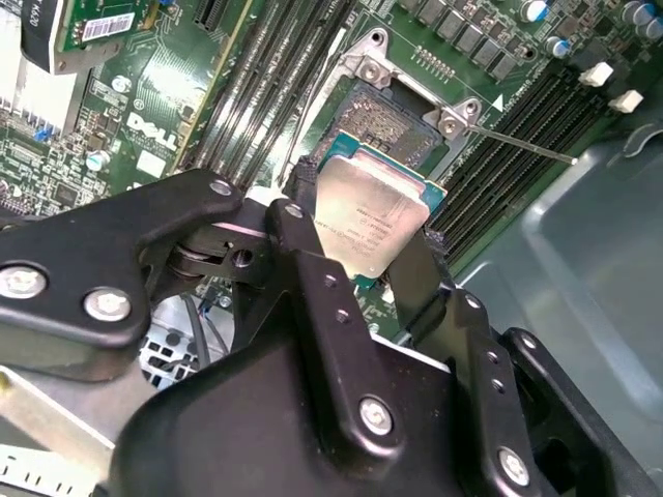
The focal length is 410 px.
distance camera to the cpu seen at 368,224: 150 mm.
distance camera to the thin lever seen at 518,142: 200 mm.
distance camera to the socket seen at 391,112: 198 mm.
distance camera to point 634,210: 172 mm.
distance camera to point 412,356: 91 mm.
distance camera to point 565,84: 188 mm.
